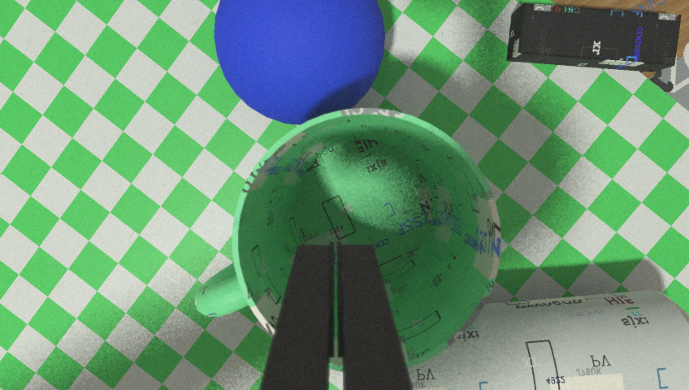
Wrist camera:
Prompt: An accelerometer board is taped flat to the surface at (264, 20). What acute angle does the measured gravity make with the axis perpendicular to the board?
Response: 11 deg

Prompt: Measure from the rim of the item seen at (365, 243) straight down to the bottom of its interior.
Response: 9.1 cm

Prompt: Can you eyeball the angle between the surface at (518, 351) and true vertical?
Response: 54 deg

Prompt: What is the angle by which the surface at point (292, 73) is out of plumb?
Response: 54 deg

